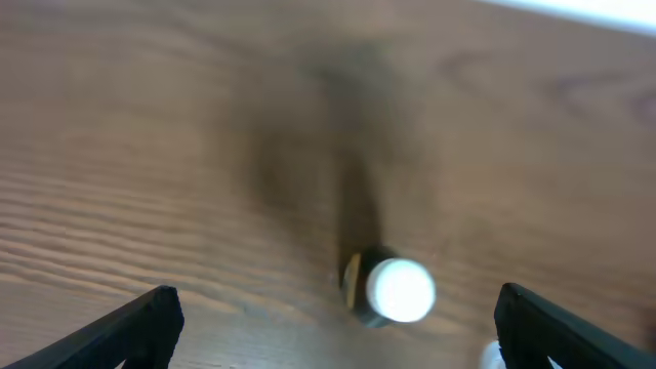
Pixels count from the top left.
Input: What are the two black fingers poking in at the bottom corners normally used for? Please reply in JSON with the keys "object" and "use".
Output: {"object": "gripper fingers", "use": "grasping and holding things"}
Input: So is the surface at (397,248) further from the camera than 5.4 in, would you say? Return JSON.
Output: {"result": true}
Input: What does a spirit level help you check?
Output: A spirit level helps you check whether a surface is perfectly horizontal or vertical.
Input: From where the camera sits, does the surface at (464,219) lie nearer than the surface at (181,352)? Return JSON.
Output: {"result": false}
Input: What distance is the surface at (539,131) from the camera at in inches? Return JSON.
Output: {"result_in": 12.6}
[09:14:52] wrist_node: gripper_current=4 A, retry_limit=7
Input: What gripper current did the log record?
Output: The log recorded a gripper current of 4 A.
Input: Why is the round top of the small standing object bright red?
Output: It isn't red; the round top is white.
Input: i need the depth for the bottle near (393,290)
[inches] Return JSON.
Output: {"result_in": 6.3}
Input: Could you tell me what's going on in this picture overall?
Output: A camera looks down at a brown wooden surface, where a small dark object with a round white top stands and casts a shadow. Two black gripper fingers reach in from the bottom corners, and something white is partly hidden by the right one.
